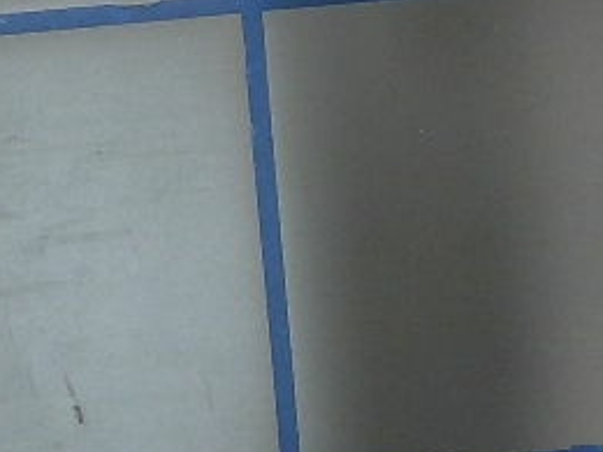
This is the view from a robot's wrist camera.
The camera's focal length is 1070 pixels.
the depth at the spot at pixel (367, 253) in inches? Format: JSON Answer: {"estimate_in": 20.7}
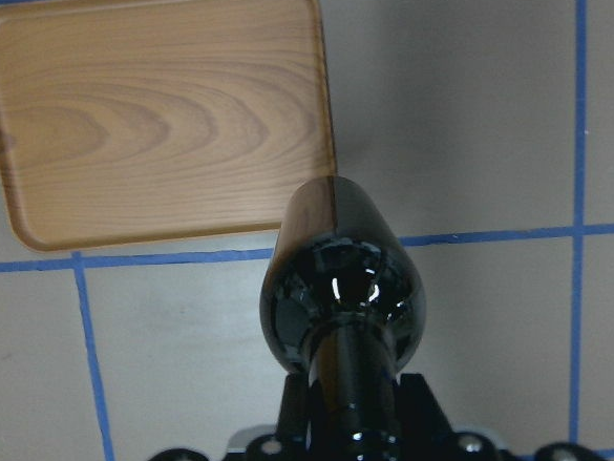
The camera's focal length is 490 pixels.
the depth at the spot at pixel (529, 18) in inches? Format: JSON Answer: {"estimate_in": 16.8}
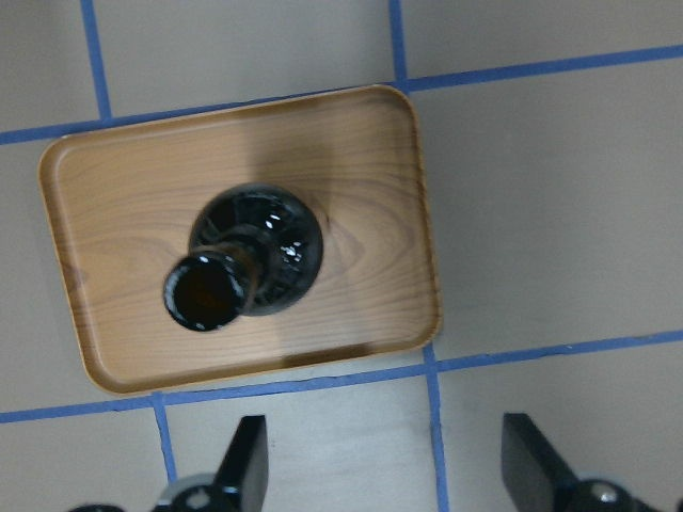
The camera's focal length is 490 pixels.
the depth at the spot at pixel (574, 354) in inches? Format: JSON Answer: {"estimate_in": 17.1}
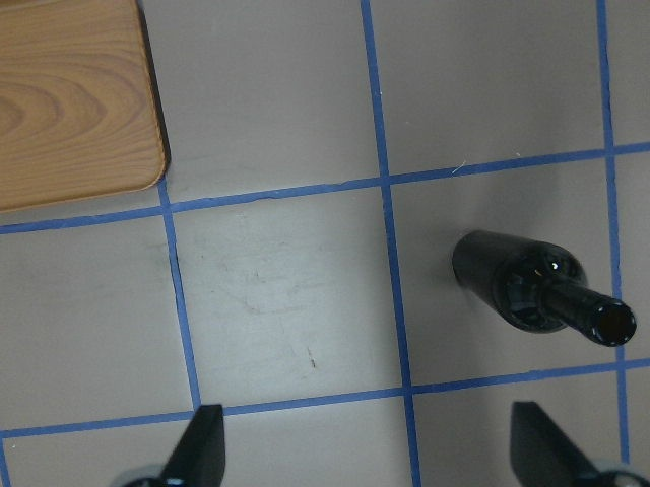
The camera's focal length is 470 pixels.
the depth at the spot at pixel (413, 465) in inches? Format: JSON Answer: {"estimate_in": 21.4}
